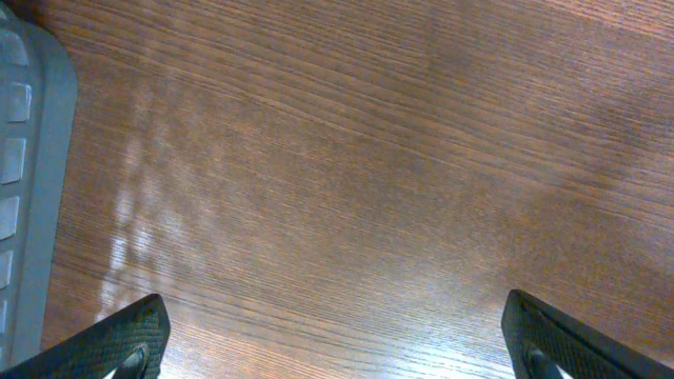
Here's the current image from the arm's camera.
In the real scene, point <316, 357> and point <242, 356> are separated by 6 centimetres, point to point.
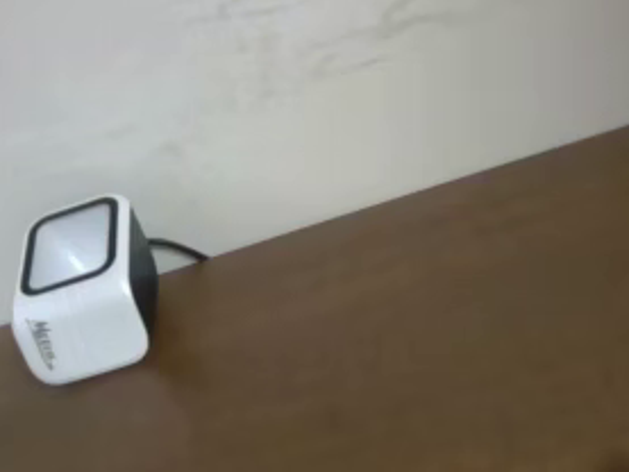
In the real scene, point <194, 85> and point <428, 361> are separated by 30 centimetres, point to point.
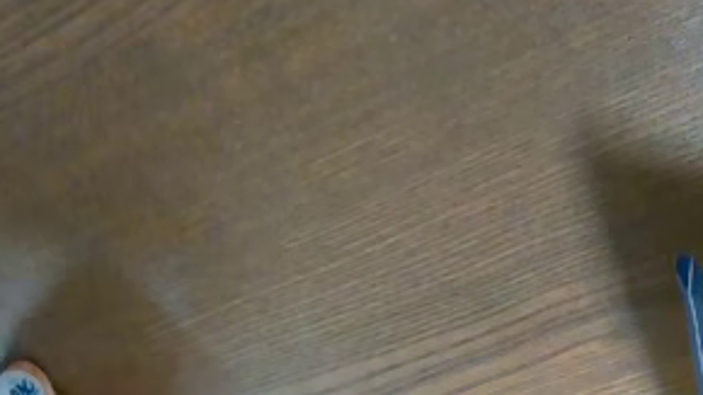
In the real scene, point <677, 56> and point <1, 32> are separated by 22 centimetres, point to point.
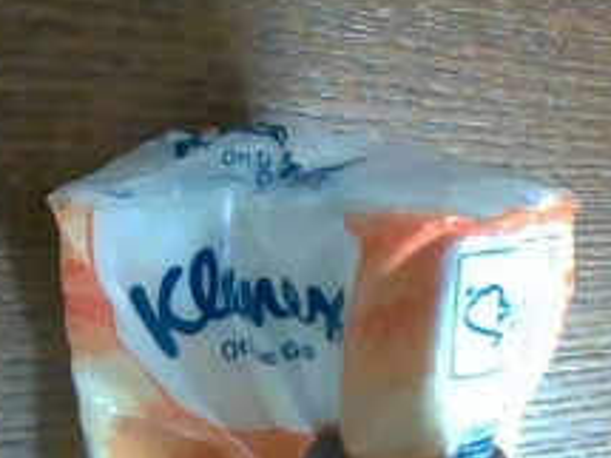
In the real scene, point <4, 402> and point <271, 265> are separated by 5 centimetres, point to point.
